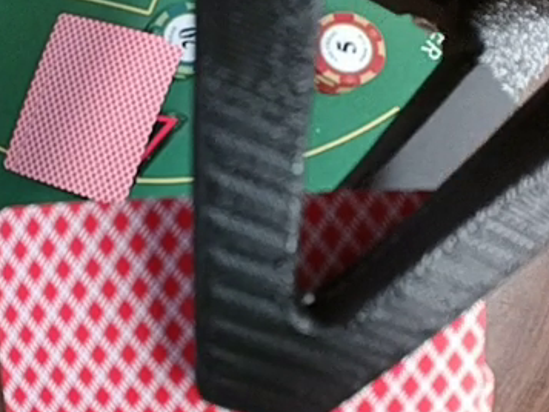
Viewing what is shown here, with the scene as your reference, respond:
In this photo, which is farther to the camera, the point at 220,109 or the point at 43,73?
the point at 43,73

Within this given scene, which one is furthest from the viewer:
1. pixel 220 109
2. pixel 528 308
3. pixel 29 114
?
pixel 528 308

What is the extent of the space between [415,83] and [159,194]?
0.151m

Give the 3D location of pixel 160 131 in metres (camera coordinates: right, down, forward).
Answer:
(-0.056, -0.038, 0.251)

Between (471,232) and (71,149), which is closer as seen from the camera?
(471,232)

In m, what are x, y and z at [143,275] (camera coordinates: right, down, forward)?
(-0.015, 0.008, 0.058)

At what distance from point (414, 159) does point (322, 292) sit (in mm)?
33

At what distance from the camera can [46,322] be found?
57 mm

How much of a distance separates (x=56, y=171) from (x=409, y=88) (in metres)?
0.191

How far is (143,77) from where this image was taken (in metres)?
0.251

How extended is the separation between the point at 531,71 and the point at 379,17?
214mm

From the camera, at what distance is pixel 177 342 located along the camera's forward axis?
0.058 metres

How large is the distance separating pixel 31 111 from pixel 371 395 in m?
0.243

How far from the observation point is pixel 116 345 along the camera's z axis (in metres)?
0.058

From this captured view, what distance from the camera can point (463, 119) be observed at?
3.08 inches

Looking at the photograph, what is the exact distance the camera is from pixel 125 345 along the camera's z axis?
0.190ft

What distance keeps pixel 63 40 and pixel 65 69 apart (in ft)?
0.055

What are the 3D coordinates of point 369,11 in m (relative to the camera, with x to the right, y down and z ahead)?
(0.054, -0.110, 0.276)

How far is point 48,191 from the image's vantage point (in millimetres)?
255

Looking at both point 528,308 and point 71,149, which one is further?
point 528,308

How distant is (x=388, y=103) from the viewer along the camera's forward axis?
10.76 inches

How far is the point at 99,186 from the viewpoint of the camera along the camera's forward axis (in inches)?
9.70

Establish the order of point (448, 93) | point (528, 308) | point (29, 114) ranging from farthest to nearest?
1. point (528, 308)
2. point (29, 114)
3. point (448, 93)
